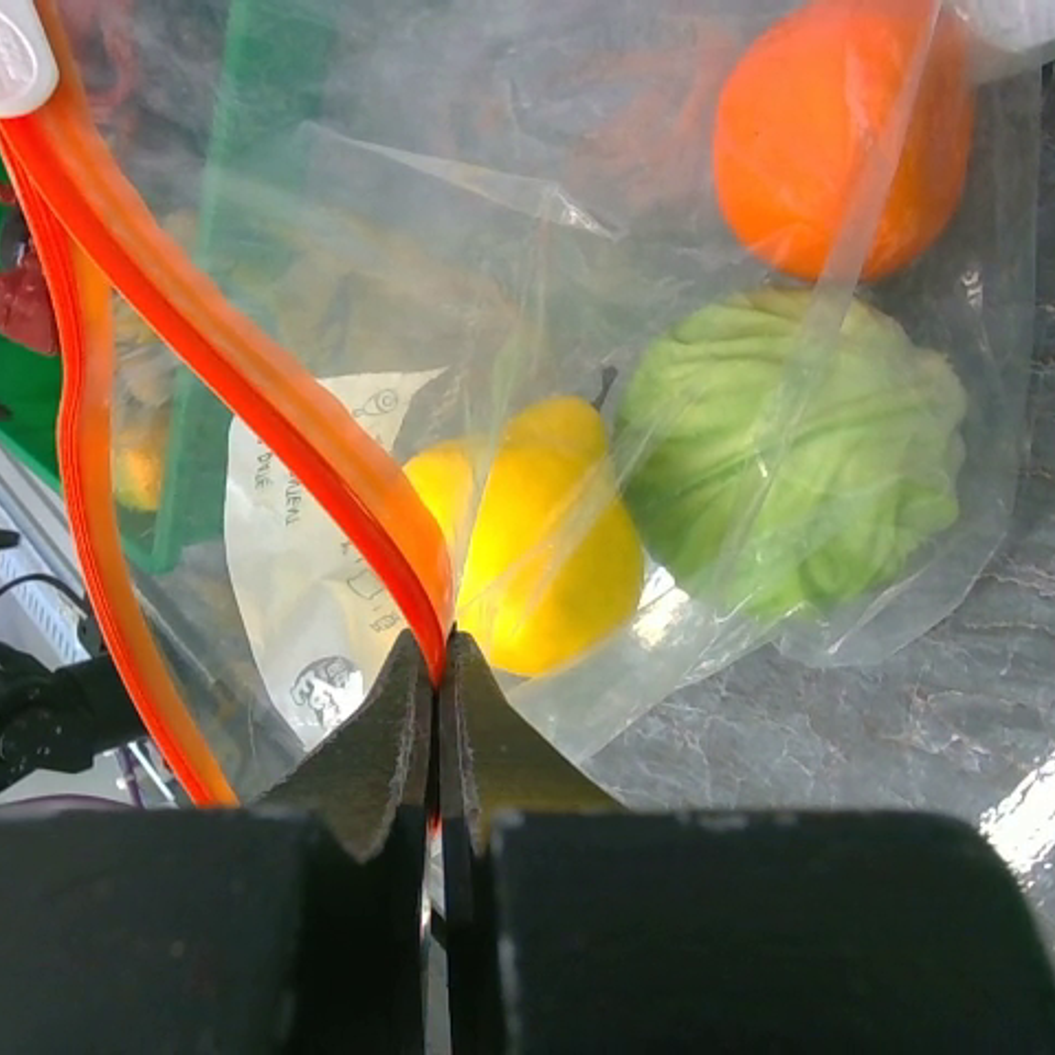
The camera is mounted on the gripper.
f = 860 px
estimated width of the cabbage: 9.0 centimeters.
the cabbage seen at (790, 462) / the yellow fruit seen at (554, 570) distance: 7.0 centimeters.
